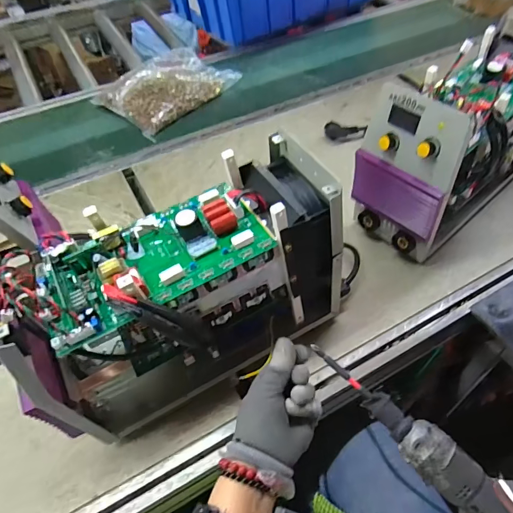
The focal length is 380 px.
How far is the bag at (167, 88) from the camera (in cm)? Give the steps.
Edge pixels: (94, 102), (241, 74)
Real span ≈ 36.2 cm
Apparent span = √((241 − 94)² + (102 − 74)²) = 150 px
Distance from the camera = focal length × real span / apparent span = 380 × 36.2 / 150 = 91.7 cm
